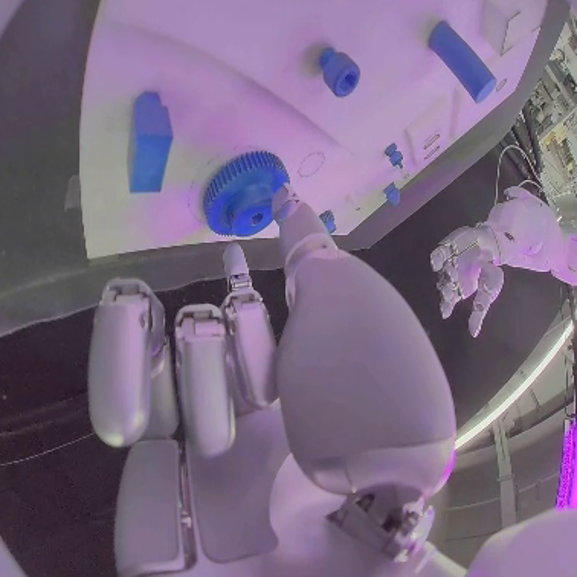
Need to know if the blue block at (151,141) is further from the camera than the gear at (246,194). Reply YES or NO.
NO

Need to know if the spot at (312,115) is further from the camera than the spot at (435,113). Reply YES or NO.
NO

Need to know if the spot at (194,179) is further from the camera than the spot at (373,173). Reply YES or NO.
NO

